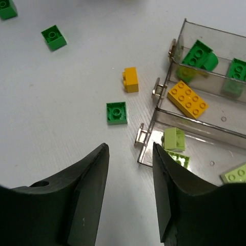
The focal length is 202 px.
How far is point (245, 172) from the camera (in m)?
0.295
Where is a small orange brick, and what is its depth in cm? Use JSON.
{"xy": [131, 80], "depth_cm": 32.9}
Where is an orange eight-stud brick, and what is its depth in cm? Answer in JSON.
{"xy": [186, 99], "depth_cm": 32.7}
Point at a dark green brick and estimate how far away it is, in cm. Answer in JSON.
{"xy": [116, 113], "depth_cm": 33.7}
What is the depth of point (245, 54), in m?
0.345
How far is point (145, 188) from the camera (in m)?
0.313
